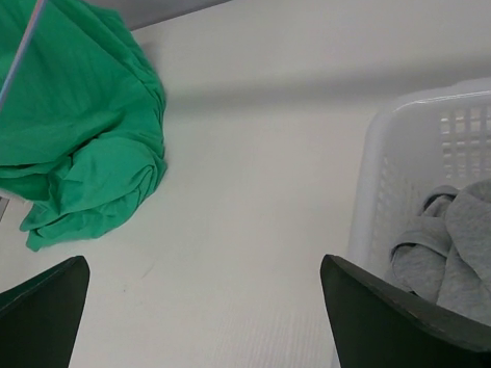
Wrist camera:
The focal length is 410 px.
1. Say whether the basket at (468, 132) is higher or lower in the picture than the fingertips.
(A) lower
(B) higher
B
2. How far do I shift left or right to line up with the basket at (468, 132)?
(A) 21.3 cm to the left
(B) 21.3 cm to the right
B
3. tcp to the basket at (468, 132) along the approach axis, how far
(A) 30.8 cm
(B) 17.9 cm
B
